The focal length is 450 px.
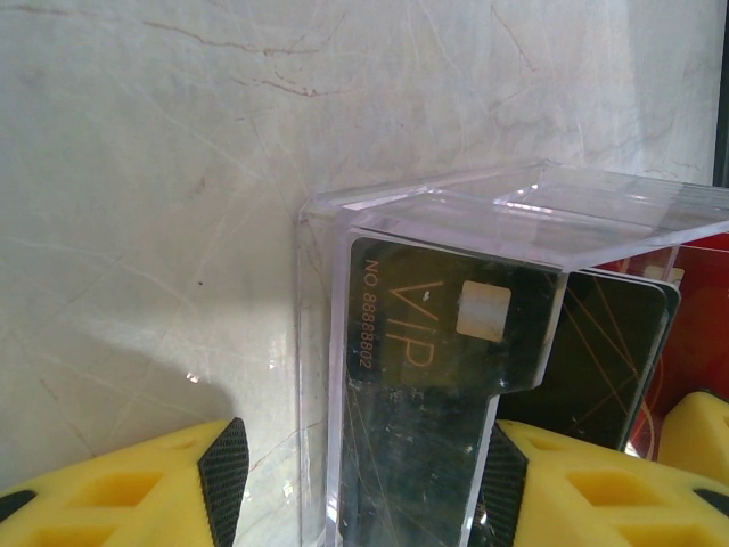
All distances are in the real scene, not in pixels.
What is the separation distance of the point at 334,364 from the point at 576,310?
53 millimetres

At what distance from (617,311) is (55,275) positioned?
3.45 inches

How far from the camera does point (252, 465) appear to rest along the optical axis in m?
0.103

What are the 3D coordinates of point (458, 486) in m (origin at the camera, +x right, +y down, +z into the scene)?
(0.022, 0.046, 0.097)

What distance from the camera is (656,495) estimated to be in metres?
0.061

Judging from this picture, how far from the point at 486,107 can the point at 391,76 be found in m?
0.036

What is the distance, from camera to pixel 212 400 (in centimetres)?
8.9

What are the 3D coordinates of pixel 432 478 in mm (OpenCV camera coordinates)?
(17, 46, 100)

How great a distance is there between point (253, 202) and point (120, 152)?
2.3 centimetres

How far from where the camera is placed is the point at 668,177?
0.778ft

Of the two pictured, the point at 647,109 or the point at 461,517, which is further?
the point at 647,109

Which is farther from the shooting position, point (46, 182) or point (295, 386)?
point (295, 386)

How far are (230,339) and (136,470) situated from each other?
0.027 m

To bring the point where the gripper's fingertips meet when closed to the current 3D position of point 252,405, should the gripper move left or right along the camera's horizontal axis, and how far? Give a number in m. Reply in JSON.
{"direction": "left", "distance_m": 0.024}

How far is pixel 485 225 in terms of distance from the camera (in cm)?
9.4

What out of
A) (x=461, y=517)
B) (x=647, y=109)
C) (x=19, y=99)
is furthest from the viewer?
(x=647, y=109)

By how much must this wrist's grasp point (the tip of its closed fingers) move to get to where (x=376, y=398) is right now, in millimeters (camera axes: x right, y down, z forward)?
(3, -8, 8)

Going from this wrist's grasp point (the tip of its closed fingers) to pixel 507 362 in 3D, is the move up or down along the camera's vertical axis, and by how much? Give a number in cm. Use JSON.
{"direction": "up", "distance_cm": 1.9}

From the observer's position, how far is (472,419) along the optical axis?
3.55 inches

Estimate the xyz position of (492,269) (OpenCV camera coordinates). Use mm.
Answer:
(24, -1, 79)

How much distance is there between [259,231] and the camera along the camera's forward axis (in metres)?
0.083

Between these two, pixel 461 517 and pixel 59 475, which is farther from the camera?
pixel 461 517

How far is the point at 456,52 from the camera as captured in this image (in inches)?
3.99

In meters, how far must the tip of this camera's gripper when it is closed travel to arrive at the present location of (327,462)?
0.030

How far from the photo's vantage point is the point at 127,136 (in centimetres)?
6.4

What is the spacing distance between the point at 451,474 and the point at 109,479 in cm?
6.6

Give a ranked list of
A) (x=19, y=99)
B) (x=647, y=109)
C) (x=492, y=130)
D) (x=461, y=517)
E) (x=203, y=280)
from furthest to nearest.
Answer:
(x=647, y=109) > (x=492, y=130) > (x=461, y=517) > (x=203, y=280) > (x=19, y=99)
